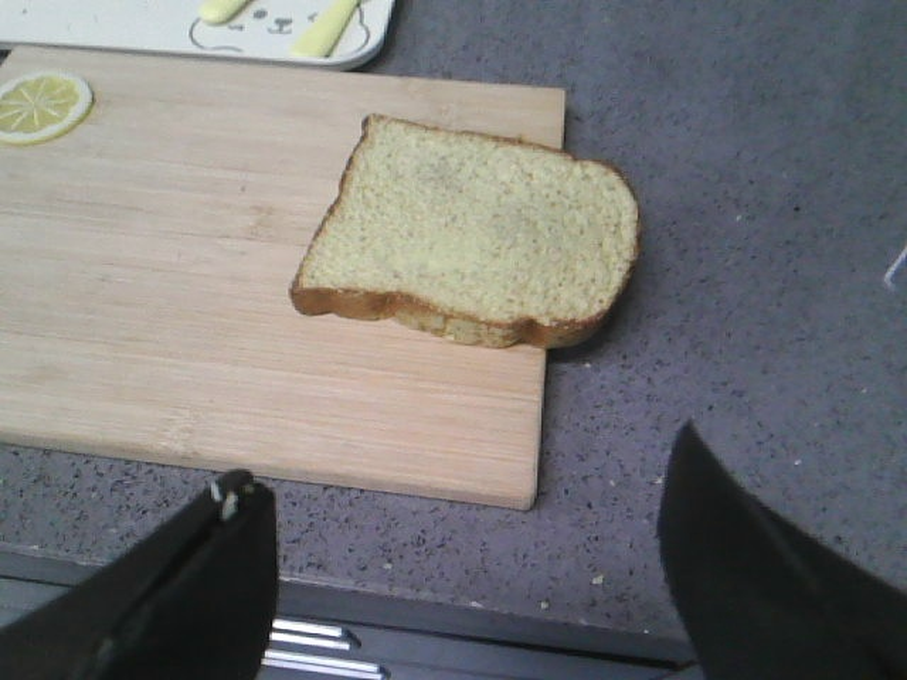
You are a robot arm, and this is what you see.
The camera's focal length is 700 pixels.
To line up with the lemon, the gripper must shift left.
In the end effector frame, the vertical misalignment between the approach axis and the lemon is 0.049 m up.
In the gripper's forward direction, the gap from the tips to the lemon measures 0.304 m.
